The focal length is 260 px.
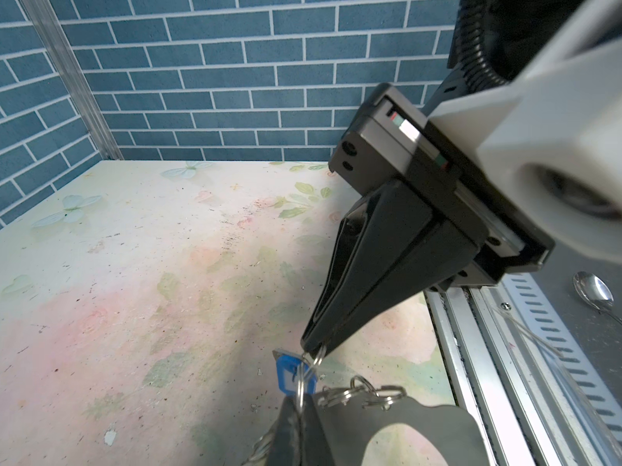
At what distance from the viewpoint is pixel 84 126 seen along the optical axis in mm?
646

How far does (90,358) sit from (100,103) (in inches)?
25.09

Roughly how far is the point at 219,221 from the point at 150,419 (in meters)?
0.29

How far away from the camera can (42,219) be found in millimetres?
466

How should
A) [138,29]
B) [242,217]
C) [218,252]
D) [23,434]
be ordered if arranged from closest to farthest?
1. [23,434]
2. [218,252]
3. [242,217]
4. [138,29]

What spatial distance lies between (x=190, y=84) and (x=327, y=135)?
0.33m

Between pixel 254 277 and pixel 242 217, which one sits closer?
pixel 254 277

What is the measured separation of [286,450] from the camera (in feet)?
0.21

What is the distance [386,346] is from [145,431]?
0.24 metres

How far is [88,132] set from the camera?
0.66 m

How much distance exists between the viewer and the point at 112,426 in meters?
0.22

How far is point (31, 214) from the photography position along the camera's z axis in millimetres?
481

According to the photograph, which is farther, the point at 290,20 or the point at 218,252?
the point at 290,20

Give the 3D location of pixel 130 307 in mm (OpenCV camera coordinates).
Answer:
(-232, 89, 316)

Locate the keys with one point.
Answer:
(285, 366)

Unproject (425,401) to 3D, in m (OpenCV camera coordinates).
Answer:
(0.105, 0.146, 0.238)

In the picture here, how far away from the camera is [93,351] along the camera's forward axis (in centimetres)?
27.1

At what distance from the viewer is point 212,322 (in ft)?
0.98
